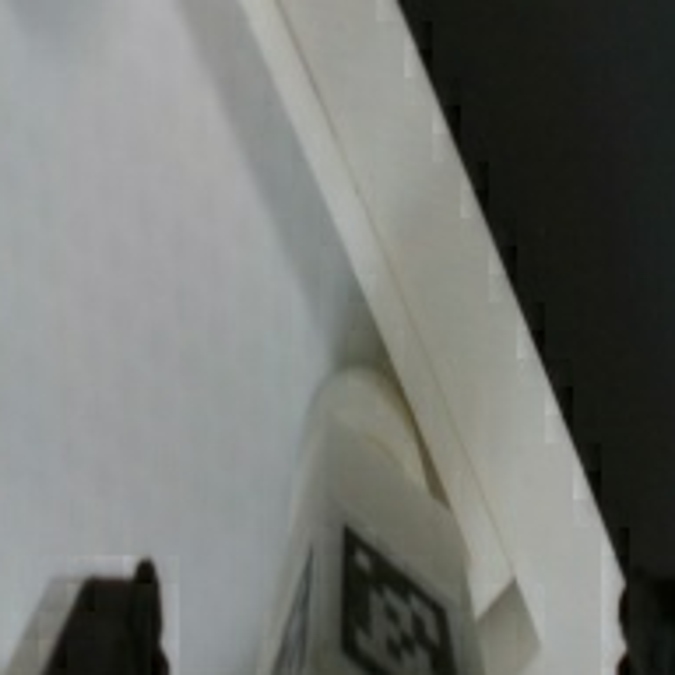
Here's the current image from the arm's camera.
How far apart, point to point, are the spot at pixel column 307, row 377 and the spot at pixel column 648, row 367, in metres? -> I'd say 0.094 m.
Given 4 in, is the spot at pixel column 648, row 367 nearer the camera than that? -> No
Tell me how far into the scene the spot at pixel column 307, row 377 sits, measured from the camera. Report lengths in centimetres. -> Close to 15.4 cm.
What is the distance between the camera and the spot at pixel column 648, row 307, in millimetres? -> The camera is 149 mm from the spot at pixel column 648, row 307.
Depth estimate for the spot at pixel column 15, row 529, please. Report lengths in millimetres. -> 161 mm.
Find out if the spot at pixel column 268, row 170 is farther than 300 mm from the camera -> No
